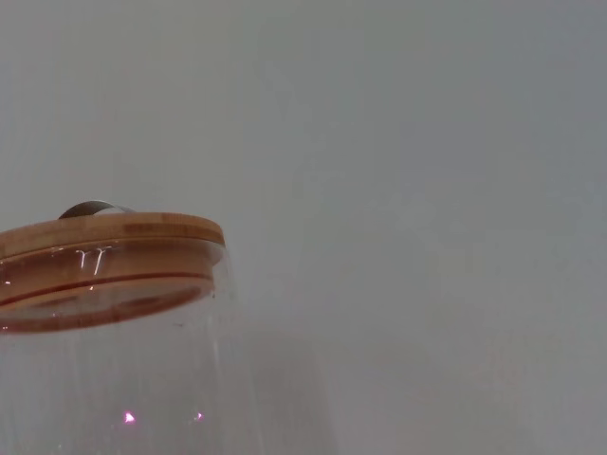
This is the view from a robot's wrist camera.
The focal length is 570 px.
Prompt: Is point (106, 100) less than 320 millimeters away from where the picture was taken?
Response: No.

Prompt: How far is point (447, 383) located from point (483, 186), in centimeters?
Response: 14.7 centimeters.

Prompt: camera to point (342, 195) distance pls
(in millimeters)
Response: 453 millimeters.

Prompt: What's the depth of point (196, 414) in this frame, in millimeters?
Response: 422 millimeters.

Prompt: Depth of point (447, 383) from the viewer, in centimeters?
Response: 40.9 centimeters.

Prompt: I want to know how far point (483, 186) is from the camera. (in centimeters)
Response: 43.2 centimeters.

